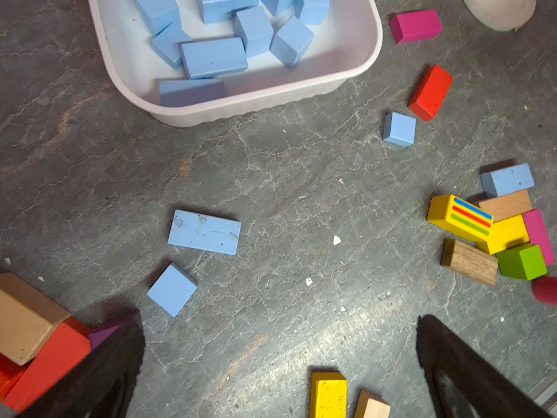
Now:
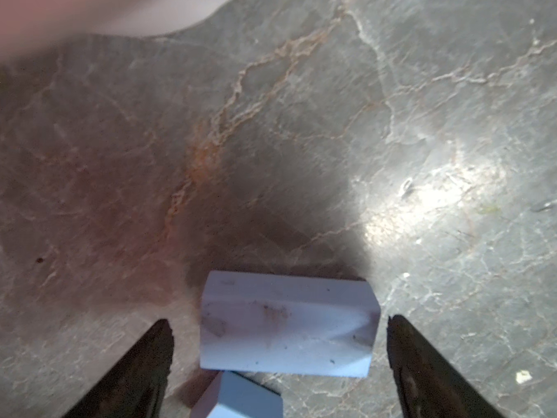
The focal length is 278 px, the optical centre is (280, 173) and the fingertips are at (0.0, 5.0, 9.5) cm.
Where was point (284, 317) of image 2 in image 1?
[205, 220]
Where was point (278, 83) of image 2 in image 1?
[213, 147]
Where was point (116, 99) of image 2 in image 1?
[160, 144]
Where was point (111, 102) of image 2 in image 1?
[157, 144]
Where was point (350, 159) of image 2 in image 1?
[235, 173]
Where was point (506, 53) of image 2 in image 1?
[281, 148]
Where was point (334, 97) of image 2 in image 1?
[230, 153]
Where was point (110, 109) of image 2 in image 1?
[156, 146]
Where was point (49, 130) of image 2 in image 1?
[133, 150]
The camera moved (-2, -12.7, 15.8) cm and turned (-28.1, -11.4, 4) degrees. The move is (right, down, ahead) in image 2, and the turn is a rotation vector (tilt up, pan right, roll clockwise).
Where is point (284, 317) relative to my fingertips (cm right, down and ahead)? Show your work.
In image 1: (205, 220)
Lens distortion: small
With the camera's turn undone = (205, 220) rotated by (28.1, 11.4, -4) degrees = (260, 84)
Shift in y = 84 - 317 = -233 px
Pixels from centre = 84 - 173 = -89 px
Depth = (focal length * move down - pixels from centre * move ahead) / shift = (278 * (-12.7) - (-89) * 15.8) / (-233) = (-3530.6 - (-1406.2)) / (-233) = -2124.4 / (-233) = 9.1 cm
Right of the camera: about 0.1 cm
Down from the camera: about 4.4 cm
Offset = (right, down, depth) - fingertips = (0.1, 4.4, 9.1) - (0.0, 5.0, 9.5) = (0.1, -0.6, -0.4) cm
Between the fingers? yes
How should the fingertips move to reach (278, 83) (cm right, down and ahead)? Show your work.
In image 1: (213, 147)
Lens distortion: small
With the camera's turn undone = (213, 147) rotated by (28.1, 11.4, -4) degrees = (257, -3)
Shift in y = -3 - 83 = -86 px
Pixels from centre = -3 - 173 = -176 px
Depth = (focal length * move down - pixels from centre * move ahead) / shift = (278 * (-12.7) - (-176) * 15.8) / (-86) = (-3530.6 - (-2780.8)) / (-86) = -749.8 / (-86) = 8.7 cm
Right of the camera: about 0.0 cm
Down from the camera: about -2.6 cm
Offset = (right, down, depth) - fingertips = (0.0, -2.6, 8.7) - (0.0, 5.0, 9.5) = (0.0, -7.6, -0.8) cm
Between the fingers? no
